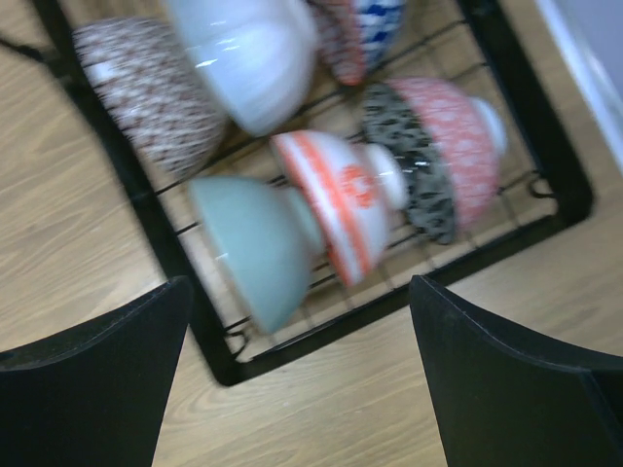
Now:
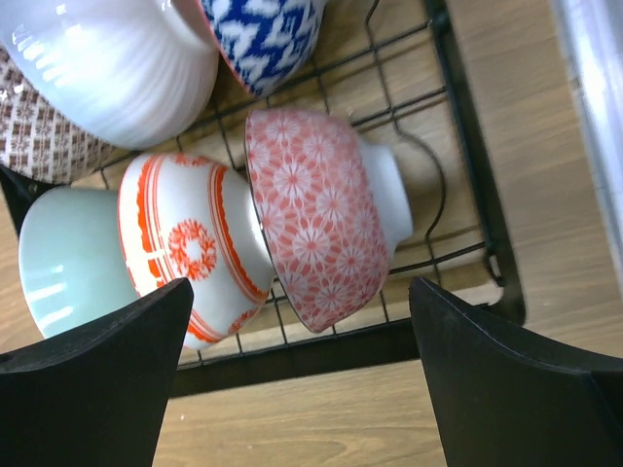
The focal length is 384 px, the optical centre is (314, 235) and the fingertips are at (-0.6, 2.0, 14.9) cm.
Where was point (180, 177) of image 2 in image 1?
[330, 140]
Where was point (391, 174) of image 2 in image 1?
[489, 117]
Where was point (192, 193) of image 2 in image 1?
[344, 148]
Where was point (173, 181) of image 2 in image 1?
[328, 141]
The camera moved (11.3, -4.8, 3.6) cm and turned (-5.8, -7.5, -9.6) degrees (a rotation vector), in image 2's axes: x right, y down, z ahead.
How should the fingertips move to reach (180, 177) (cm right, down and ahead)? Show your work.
In image 1: (330, 140)
Lens distortion: small
Corrected for the turn = (330, 140) rotated by (5.8, 7.5, 9.6) degrees = (402, 104)
Parallax in x = 402 - 180 = 222 px
Pixels from centre = 402 - 314 = 88 px
Depth = (focal length × move right - pixels from centre × move ahead) / parallax = (384 × 11.3 - 88 × 3.6) / 222 = (4339.2 - 316.8) / 222 = 4022.4 / 222 = 18.1 cm
Right of the camera = (x - centre x) × depth / focal length = (180 - 314) × 18.1 / 384 = -6.3 cm
Down from the camera = (y - centre y) × depth / focal length = (177 - 235) × 18.1 / 384 = -2.7 cm
From the fingertips = (right, down, depth) - fingertips = (-6.3, -2.7, 18.1) - (-0.6, 2.0, 14.9) = (-5.7, -4.7, 3.2) cm
Is that point where the fingertips would close? no
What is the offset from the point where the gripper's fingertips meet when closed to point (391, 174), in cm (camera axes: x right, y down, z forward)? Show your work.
In image 1: (489, 117)
Lens distortion: small
Corrected for the turn = (489, 117) rotated by (5.8, 7.5, 9.6) degrees = (585, 101)
Parallax in x = 585 - 391 = 194 px
Pixels from centre = 585 - 314 = 271 px
Depth = (focal length × move right - pixels from centre × move ahead) / parallax = (384 × 11.3 - 271 × 3.6) / 194 = (4339.2 - 975.6) / 194 = 3363.6 / 194 = 17.3 cm
Right of the camera = (x - centre x) × depth / focal length = (391 - 314) × 17.3 / 384 = 3.5 cm
Down from the camera = (y - centre y) × depth / focal length = (174 - 235) × 17.3 / 384 = -2.7 cm
From the fingertips = (right, down, depth) - fingertips = (3.5, -2.7, 17.3) - (-0.6, 2.0, 14.9) = (4.1, -4.7, 2.4) cm
Is that point where the fingertips would close? no
